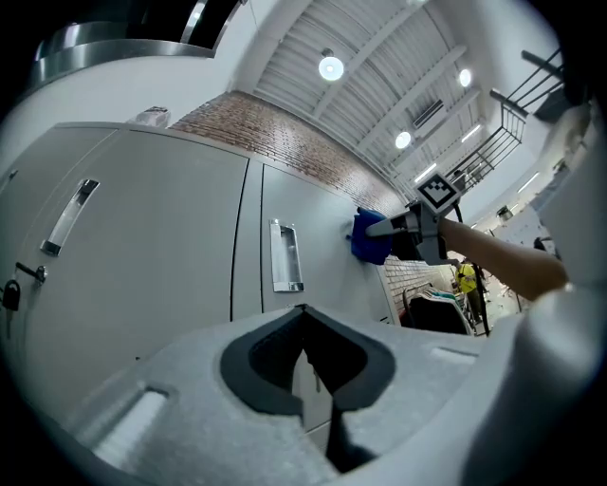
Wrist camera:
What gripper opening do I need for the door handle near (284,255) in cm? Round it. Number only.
4
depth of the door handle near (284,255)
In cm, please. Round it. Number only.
19
